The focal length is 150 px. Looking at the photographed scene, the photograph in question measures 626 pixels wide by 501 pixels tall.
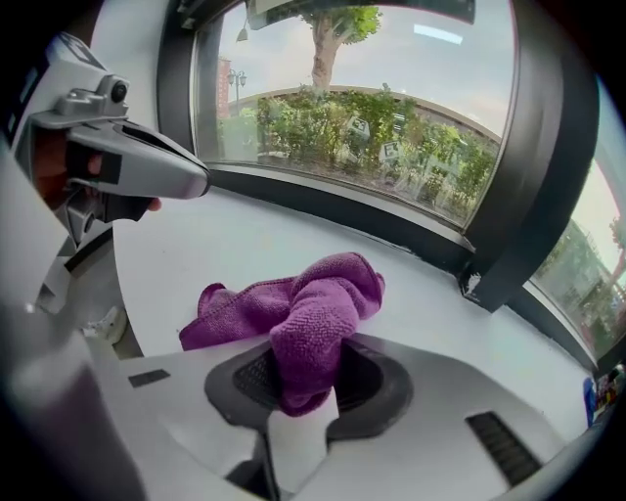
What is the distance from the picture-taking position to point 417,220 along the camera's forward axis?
199mm

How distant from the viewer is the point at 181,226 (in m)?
0.22

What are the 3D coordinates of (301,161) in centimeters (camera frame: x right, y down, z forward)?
(-2.7, -21.8, 31.5)

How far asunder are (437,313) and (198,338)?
26.5 cm

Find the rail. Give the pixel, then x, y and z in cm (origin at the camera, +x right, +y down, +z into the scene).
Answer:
(333,211), at (3.4, -7.3, 24.6)

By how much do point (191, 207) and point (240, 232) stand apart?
0.595 feet

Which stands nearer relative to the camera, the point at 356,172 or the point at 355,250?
the point at 355,250

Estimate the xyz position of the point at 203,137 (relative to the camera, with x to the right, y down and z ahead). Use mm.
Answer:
(-423, -453, 406)

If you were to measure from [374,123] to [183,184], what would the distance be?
1.012 ft

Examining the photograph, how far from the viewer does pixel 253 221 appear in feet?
0.80

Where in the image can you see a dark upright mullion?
(534,195)

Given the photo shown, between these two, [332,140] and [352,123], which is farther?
[332,140]

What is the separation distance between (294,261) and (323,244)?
0.176 ft

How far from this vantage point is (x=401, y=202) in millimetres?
249

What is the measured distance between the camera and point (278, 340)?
7.2 centimetres

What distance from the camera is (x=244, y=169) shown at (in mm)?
315

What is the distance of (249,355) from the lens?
62mm

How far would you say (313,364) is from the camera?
6.4 centimetres

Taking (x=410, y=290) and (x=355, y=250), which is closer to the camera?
(x=410, y=290)
